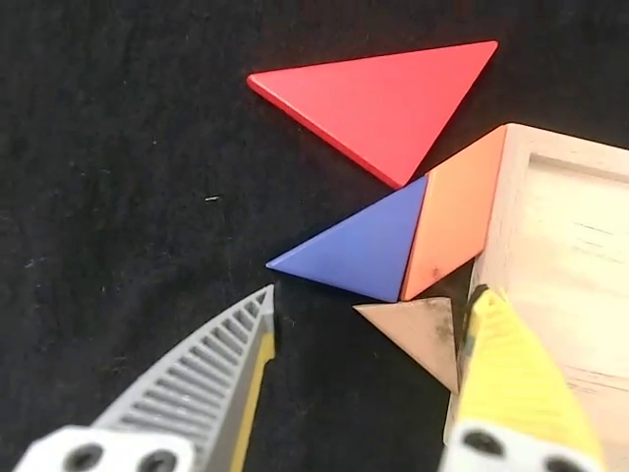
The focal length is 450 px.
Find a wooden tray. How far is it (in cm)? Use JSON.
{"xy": [516, 207], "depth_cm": 16.3}
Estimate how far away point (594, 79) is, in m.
0.177
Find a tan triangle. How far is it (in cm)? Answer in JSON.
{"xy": [418, 329], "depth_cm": 15.6}
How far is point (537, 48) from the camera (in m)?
0.176
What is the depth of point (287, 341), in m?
0.159
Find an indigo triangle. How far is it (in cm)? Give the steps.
Location: (359, 252)
Endpoints: (345, 219), (391, 301)
Size in the image = sqrt((391 - 345)^2 + (301 - 219)^2) = 94 px
Real size ≈ 3.3 cm
Depth = focal length * real size / size in the image = 450 * 3.3 / 94 = 15.8 cm
